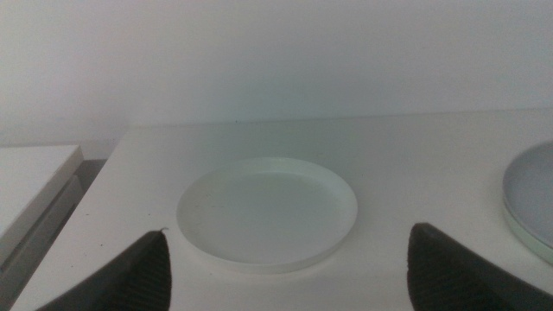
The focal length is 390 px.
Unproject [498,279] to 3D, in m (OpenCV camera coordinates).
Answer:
(0.047, 0.026, 0.084)

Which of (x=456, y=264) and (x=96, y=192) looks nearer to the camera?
(x=456, y=264)

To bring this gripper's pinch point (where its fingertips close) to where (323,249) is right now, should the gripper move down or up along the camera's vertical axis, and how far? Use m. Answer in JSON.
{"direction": "down", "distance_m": 0.054}

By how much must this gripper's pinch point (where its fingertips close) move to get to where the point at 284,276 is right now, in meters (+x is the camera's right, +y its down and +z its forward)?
(0.004, 0.075, 0.224)

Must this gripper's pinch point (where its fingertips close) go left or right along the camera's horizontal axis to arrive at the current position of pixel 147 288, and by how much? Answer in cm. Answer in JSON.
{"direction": "left", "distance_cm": 3.7}

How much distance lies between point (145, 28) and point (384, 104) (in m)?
0.385

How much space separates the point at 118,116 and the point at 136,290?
58.4 cm

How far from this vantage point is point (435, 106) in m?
0.650

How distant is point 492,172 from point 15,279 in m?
0.556

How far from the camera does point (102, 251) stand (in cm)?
37.9

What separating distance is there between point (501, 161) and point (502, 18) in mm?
233

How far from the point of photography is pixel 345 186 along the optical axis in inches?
17.32

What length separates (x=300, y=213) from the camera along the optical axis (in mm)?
421

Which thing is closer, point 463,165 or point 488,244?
point 488,244

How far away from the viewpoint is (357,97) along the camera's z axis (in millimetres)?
634

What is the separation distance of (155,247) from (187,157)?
1.464ft

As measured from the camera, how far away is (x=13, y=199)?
1.528 ft

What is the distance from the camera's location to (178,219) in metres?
0.392

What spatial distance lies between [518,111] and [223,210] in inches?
20.68

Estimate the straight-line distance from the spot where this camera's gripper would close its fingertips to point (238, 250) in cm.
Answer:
26.4

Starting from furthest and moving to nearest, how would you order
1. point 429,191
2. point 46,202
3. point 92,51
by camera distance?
point 92,51 → point 46,202 → point 429,191

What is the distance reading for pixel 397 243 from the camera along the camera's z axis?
0.377 m

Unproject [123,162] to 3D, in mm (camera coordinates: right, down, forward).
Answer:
(-209, 10, 536)

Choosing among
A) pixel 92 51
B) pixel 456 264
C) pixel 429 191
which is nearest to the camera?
pixel 456 264

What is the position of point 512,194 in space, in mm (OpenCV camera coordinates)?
(262, 43, 435)

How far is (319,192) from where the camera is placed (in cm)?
45.6
